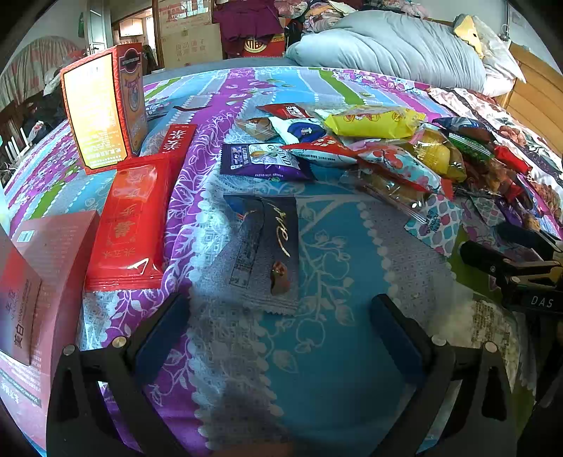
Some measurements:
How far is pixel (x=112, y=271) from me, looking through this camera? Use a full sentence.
The depth of pixel (x=112, y=271) is 3.8 inches.

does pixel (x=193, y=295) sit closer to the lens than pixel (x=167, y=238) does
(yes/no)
yes

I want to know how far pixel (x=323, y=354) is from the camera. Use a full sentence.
The depth of pixel (x=323, y=354) is 3.4 inches.

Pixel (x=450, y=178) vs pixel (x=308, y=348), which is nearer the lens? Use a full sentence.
Pixel (x=450, y=178) and pixel (x=308, y=348) differ in depth, and the closer of them is pixel (x=308, y=348).

